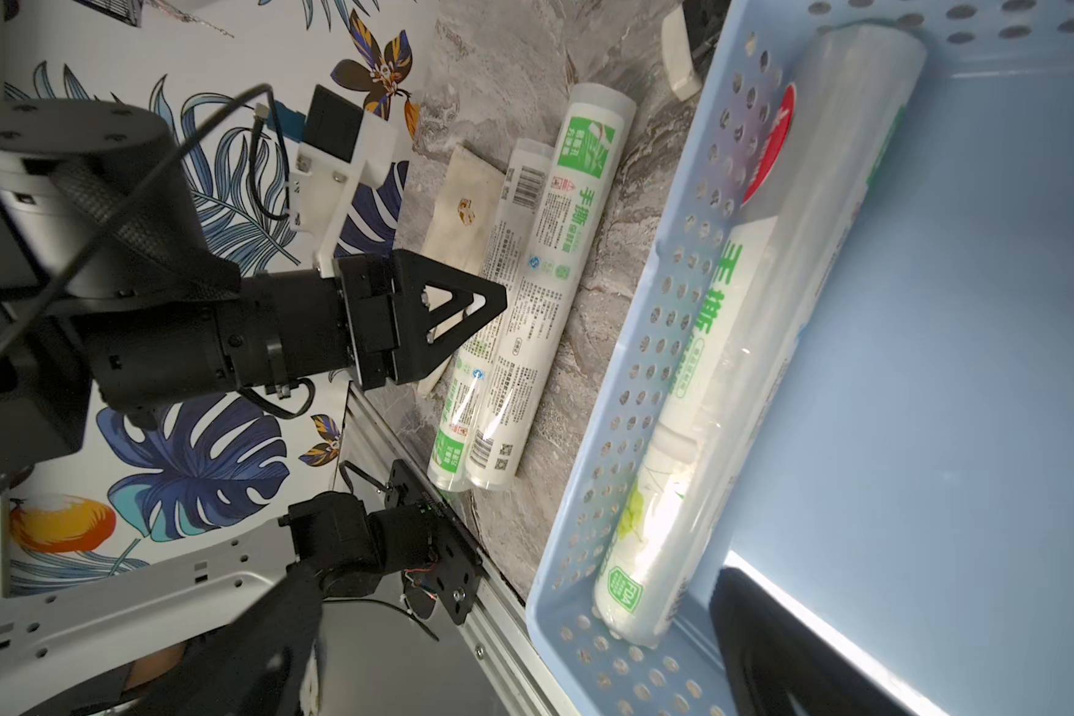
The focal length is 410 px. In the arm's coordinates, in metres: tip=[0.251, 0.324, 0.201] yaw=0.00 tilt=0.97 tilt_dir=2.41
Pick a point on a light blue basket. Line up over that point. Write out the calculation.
Light blue basket: pixel (993, 220)
Going straight down, the gripper lands at: (780, 495)
Gap right in the image ≈ 0.086 m
Gap up in the image ≈ 0.117 m
Image right, in the arm's axes = (cos(yaw), sin(yaw)) = (cos(0.00), sin(0.00)) = (1.000, 0.000)
Image up, in the arm's axes = (-sin(yaw), cos(yaw)) = (0.000, 1.000)
Move = gap right × image right + gap up × image up = 0.086 × (1.000, 0.000) + 0.117 × (0.000, 1.000) = (0.086, 0.117) m
New position = tip + move = (0.251, 0.324) + (0.086, 0.117) = (0.337, 0.441) m
Length of the move = √(0.086² + 0.117²) = 0.145 m
Lined up already (within 0.02 m)? 0.145 ≥ 0.02, so no
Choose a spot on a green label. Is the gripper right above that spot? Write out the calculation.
Green label: pixel (589, 136)
Going straight down, the gripper lands at: (780, 495)
Gap right in the image ≈ -0.101 m
Gap up in the image ≈ 0.229 m
Image right, in the arm's axes = (cos(yaw), sin(yaw)) = (cos(0.00), sin(0.00)) = (1.000, 0.000)
Image up, in the arm's axes = (-sin(yaw), cos(yaw)) = (0.000, 1.000)
Move = gap right × image right + gap up × image up = -0.101 × (1.000, 0.000) + 0.229 × (0.000, 1.000) = (-0.101, 0.229) m
New position = tip + move = (0.251, 0.324) + (-0.101, 0.229) = (0.150, 0.553) m
Length of the move = √((-0.101)² + 0.229²) = 0.250 m
Lined up (within 0.02 m)? 0.250 ≥ 0.02, so no
